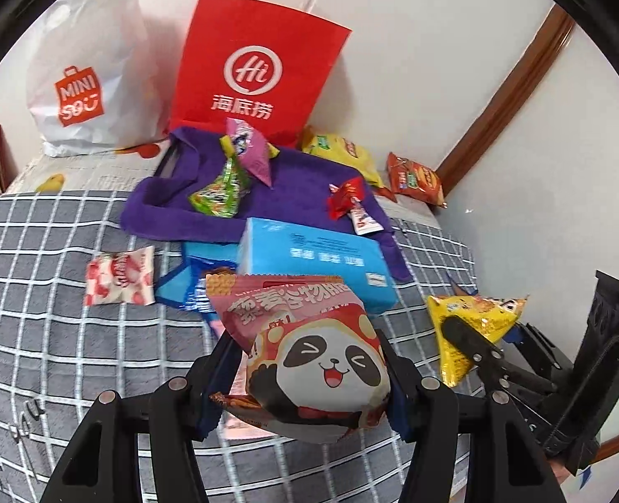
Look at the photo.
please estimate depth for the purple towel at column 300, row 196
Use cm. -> approx. 38.9 cm
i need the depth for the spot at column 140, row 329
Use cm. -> approx. 18.2 cm
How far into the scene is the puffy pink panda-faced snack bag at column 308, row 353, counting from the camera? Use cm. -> approx. 7.2 cm
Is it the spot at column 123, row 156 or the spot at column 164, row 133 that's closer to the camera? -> the spot at column 123, row 156
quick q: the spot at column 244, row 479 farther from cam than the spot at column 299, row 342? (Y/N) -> Y
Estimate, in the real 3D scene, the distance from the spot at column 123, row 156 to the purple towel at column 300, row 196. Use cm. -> approx. 29.8 cm
